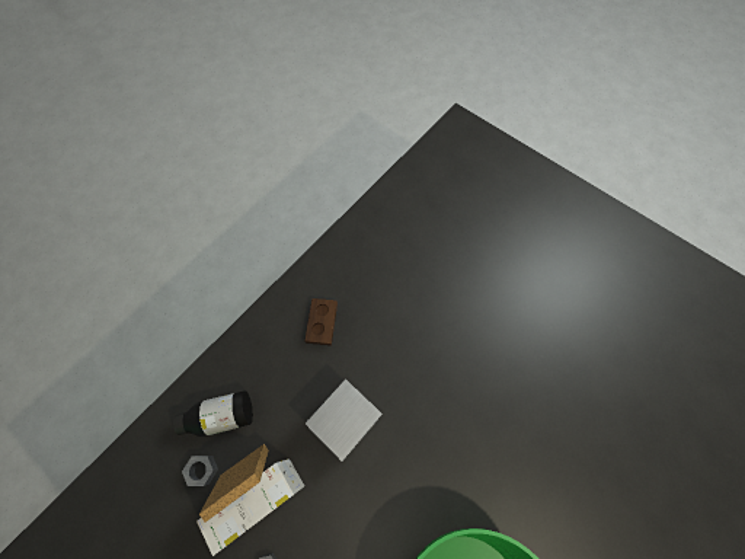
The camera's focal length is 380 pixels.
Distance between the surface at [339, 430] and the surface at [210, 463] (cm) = 19.8
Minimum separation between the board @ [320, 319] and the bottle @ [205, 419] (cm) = 11.5
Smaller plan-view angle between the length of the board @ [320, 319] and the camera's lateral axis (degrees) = 84
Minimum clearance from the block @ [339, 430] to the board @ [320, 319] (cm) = 6.8
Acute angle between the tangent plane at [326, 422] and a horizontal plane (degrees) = 0
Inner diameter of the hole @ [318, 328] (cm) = 2.1
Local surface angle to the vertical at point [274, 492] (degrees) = 90
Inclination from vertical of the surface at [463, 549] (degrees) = 90
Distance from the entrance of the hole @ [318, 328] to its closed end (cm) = 0.7
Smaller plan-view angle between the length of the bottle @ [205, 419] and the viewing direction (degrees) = 76
